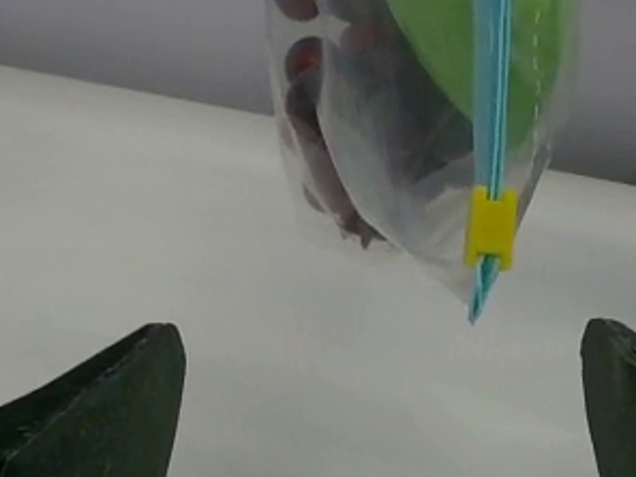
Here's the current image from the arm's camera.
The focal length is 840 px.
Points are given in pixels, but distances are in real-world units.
Question: What is the Euclidean distance between the spot at pixel [157, 99] and the spot at pixel [628, 341]? Use a full sentence.
Answer: From the spot at pixel [157, 99] to the spot at pixel [628, 341] it is 27.1 inches.

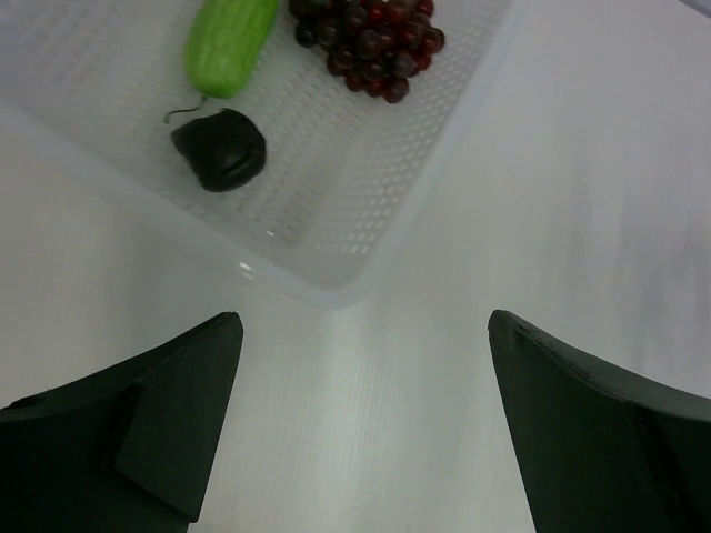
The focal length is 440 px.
Question: What is the Euclidean distance between the spot at pixel [590, 475] and the spot at pixel [393, 255]? Use a full sentence.
Answer: From the spot at pixel [590, 475] to the spot at pixel [393, 255] it is 8.2 inches.

